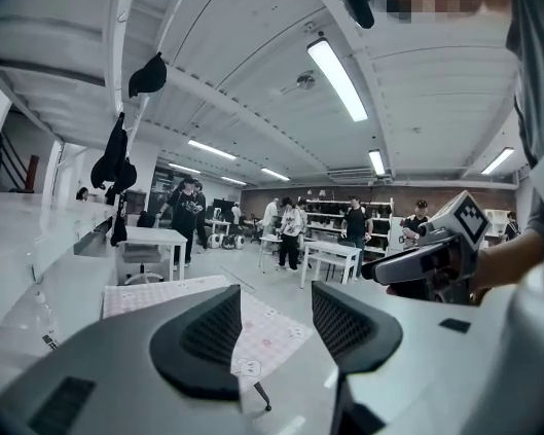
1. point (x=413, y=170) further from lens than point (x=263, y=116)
Yes.
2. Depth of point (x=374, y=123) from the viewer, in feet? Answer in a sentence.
The z-distance from the camera to point (x=374, y=123) is 6.8 feet.
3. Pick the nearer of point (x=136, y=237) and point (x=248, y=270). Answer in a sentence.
Looking at point (x=136, y=237) and point (x=248, y=270), what sits nearer the lens is point (x=136, y=237).
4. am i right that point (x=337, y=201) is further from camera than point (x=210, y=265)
Yes.
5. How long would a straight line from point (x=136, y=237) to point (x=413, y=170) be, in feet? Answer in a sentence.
A string stretched from point (x=136, y=237) to point (x=413, y=170) would measure 18.3 feet.
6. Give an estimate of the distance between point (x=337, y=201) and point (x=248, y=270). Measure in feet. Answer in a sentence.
The real-world distance between point (x=337, y=201) and point (x=248, y=270) is approximately 10.6 feet.
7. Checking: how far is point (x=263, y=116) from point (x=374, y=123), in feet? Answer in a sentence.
The straight-line distance between point (x=263, y=116) and point (x=374, y=123) is 6.4 feet.
